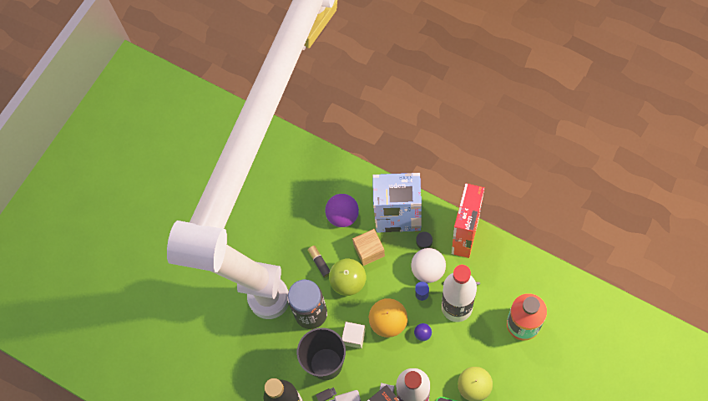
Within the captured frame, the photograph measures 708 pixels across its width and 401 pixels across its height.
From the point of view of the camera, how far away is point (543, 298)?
1974 millimetres

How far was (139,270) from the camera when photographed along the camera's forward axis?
6.694 ft

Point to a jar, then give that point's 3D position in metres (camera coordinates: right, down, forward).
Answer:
(307,304), at (-0.084, 0.188, 1.852)

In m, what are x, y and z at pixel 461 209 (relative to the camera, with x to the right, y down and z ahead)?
(0.196, 0.016, 1.870)

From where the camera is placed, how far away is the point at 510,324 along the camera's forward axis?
191.0 cm

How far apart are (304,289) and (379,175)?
254mm

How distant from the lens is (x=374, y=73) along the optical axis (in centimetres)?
291.9

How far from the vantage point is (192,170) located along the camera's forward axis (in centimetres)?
210.9

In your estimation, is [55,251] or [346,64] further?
[346,64]

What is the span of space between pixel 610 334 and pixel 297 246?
62.9 cm

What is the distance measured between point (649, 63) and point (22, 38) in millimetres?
1819

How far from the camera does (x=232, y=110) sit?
7.061 ft

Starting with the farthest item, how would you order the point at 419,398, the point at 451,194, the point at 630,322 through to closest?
1. the point at 451,194
2. the point at 630,322
3. the point at 419,398

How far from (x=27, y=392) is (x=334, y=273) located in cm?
112.8

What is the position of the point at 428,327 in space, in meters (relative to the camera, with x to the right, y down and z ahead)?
(0.142, 0.240, 1.939)

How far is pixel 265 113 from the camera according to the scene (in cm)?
154.2

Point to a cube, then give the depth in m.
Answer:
(353, 335), 1.931 m

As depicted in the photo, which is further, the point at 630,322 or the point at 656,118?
the point at 656,118

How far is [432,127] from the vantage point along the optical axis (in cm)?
285.0
